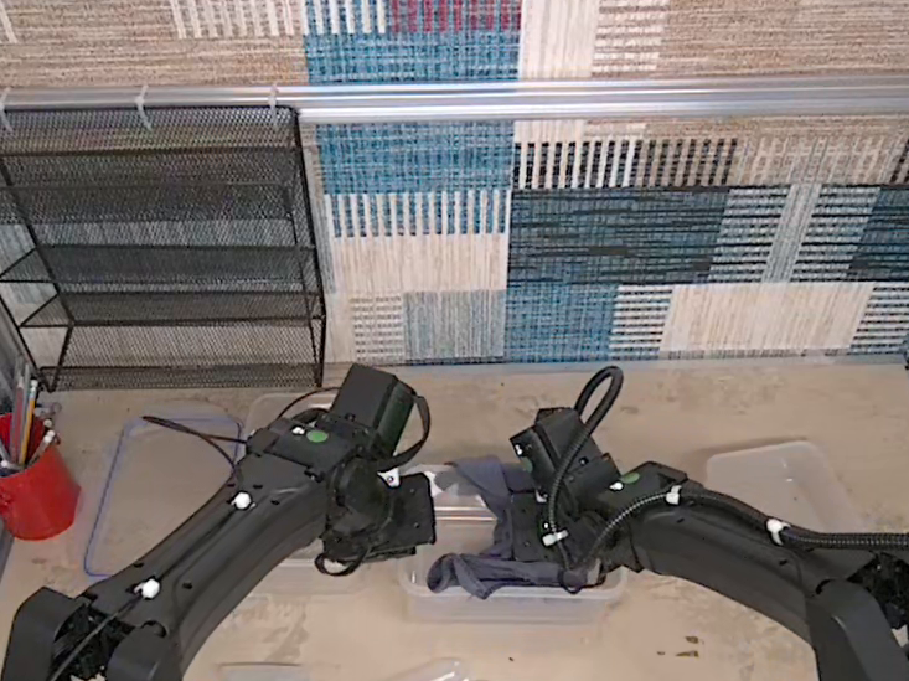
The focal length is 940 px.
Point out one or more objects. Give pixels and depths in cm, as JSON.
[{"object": "pens in red cup", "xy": [8, 457], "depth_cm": 104.2}, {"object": "black mesh shelf rack", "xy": [177, 248], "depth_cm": 112.2}, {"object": "red pencil cup", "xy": [36, 500], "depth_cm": 102.6}]
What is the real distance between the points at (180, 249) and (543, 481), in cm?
57.8
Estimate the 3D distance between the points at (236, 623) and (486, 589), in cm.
30.5
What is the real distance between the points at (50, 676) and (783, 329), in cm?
102.8
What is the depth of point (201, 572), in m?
0.554
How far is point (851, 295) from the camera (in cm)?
119.4
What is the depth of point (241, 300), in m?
1.183
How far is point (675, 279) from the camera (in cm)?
117.3
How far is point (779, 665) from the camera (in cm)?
96.5
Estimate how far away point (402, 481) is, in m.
0.837
